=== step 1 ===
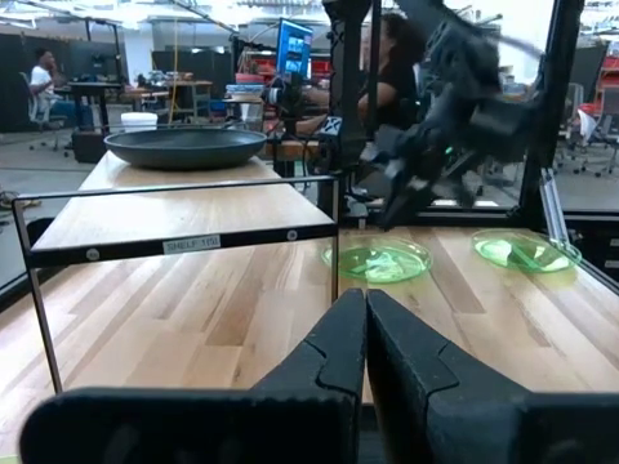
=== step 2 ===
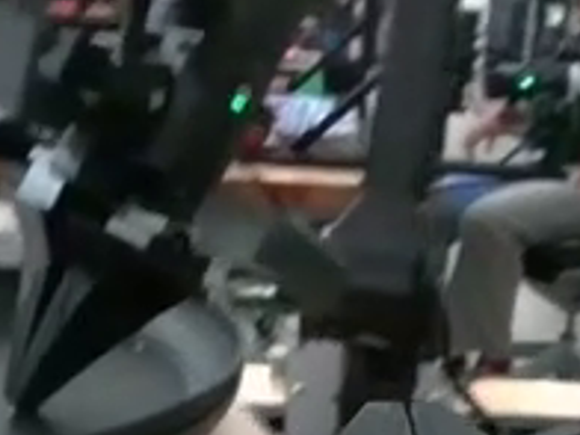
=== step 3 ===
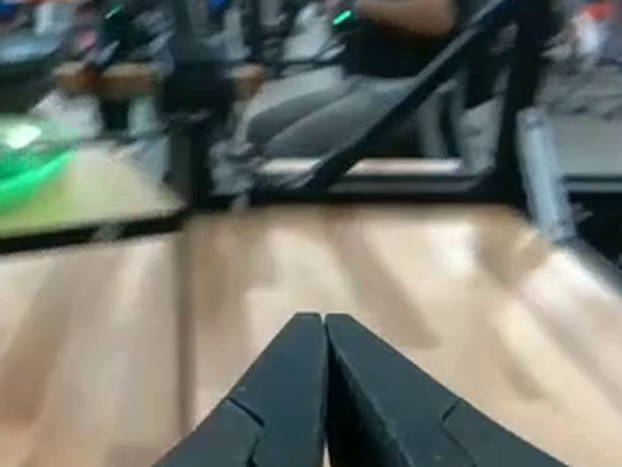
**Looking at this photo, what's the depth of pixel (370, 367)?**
84 millimetres from the camera.

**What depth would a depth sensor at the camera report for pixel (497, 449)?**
Close to 65 millimetres.

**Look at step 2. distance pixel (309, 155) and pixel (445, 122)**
Close to 1135 millimetres.

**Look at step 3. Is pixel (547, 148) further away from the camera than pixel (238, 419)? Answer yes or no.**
Yes.

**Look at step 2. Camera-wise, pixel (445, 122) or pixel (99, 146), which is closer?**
It's pixel (99, 146).

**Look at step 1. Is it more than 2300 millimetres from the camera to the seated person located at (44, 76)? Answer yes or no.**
Yes.

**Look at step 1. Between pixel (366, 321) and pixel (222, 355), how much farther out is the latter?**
Around 313 millimetres deeper.

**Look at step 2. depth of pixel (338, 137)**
It's roughly 1823 millimetres from the lens.

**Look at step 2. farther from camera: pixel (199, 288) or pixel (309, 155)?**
Pixel (309, 155) is more distant.

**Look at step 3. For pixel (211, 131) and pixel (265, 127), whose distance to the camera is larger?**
Pixel (265, 127) is the more distant one.

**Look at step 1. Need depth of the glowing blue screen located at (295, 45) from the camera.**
2998 millimetres from the camera.

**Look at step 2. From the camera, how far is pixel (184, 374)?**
Estimated at 383 millimetres.

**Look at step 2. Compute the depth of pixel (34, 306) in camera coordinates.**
Roughly 363 millimetres from the viewpoint.

